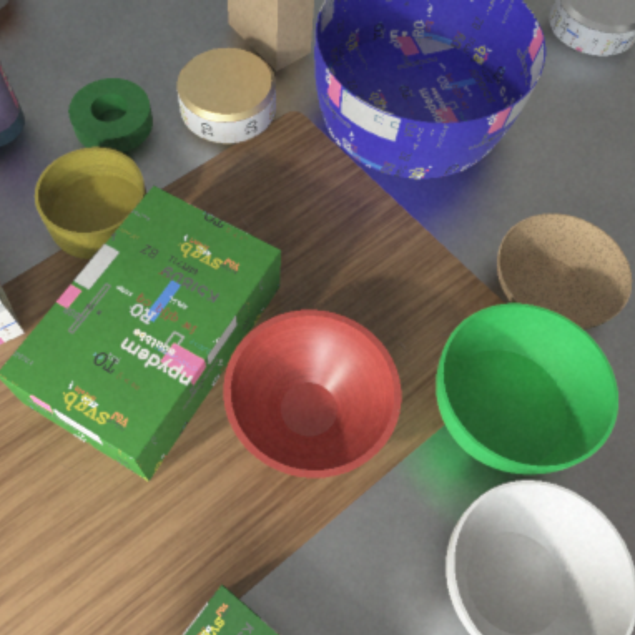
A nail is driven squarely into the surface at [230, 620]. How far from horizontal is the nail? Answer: about 90°
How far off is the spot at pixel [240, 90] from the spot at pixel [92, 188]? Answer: about 15 cm
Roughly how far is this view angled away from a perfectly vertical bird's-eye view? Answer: about 27°
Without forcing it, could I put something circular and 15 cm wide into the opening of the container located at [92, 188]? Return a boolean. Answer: false
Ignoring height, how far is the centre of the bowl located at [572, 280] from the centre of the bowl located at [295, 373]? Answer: about 22 cm
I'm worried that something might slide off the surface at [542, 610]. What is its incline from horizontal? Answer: about 0°
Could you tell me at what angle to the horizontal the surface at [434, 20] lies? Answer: about 79°
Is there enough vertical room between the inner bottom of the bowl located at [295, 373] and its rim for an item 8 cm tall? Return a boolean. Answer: false
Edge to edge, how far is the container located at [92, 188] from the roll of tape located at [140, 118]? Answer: about 2 cm
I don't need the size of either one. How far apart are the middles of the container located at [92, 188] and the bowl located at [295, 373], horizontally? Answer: about 24 cm
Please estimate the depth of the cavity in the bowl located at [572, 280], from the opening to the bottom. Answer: about 3 cm
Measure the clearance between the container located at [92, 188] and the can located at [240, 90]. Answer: about 7 cm
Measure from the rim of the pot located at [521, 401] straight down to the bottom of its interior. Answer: about 5 cm
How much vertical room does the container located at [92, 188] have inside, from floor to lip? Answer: about 3 cm
